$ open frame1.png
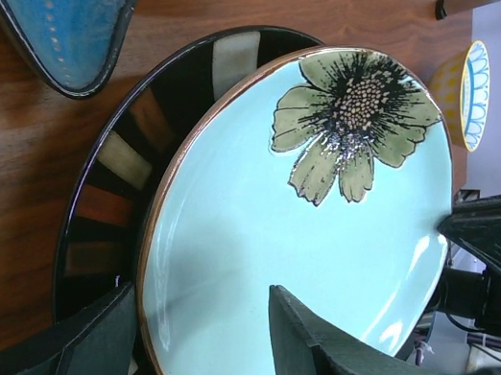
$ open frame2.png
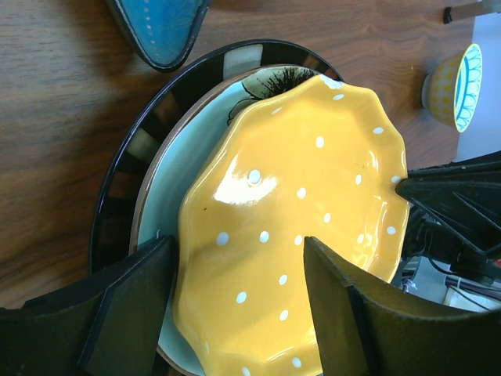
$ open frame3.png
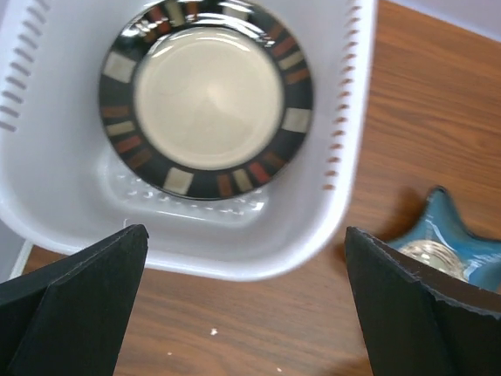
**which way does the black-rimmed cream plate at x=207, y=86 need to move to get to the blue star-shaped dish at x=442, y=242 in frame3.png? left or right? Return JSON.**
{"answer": "right"}

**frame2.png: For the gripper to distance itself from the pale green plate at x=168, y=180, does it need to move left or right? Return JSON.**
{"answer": "right"}

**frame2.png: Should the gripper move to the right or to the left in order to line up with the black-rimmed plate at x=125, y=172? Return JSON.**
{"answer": "left"}

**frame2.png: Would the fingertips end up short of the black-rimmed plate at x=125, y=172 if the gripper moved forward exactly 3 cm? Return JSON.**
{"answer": false}

